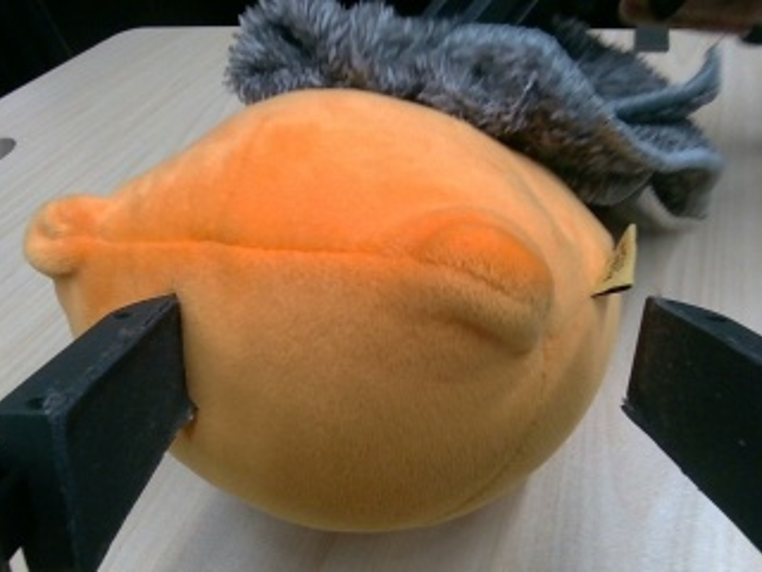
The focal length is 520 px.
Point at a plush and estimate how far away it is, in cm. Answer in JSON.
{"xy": [334, 322], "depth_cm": 7.9}
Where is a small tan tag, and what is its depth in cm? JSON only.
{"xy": [615, 263], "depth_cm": 10.1}
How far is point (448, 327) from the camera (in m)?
0.087
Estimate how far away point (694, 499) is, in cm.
14.4
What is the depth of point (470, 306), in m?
0.079
